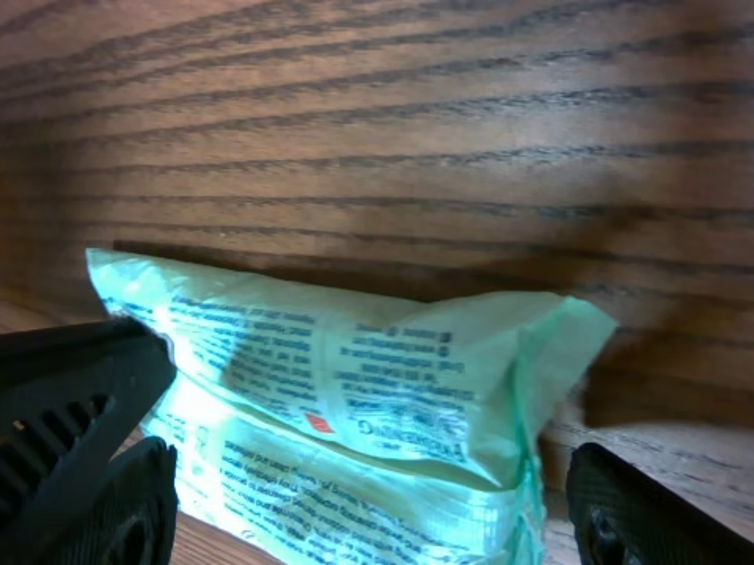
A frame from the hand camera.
Q1. camera image wise should i go up or down to be aiming at the green packet
Reply in plain English.
A1. In this camera frame, the fingers aim at the green packet once they move up.

